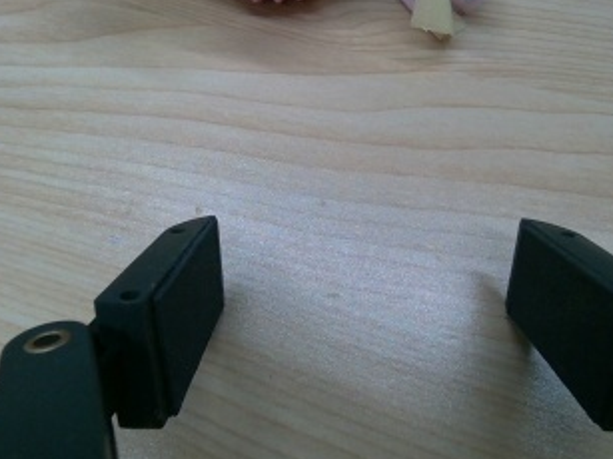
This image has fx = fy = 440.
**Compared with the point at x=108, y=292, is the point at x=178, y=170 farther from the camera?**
yes

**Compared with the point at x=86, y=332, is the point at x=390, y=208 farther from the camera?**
yes

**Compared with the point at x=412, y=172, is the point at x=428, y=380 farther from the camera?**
no

